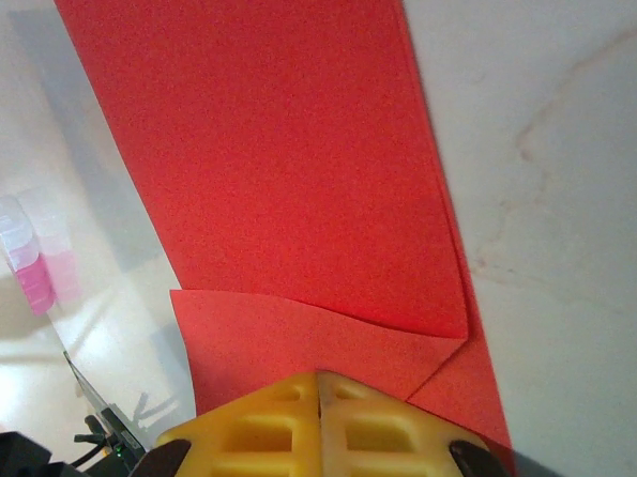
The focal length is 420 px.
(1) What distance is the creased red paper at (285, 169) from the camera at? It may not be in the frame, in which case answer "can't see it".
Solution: 7.4 centimetres
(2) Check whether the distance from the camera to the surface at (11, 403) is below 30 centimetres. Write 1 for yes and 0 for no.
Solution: 0
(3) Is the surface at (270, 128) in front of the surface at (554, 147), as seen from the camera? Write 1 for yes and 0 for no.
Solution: 0
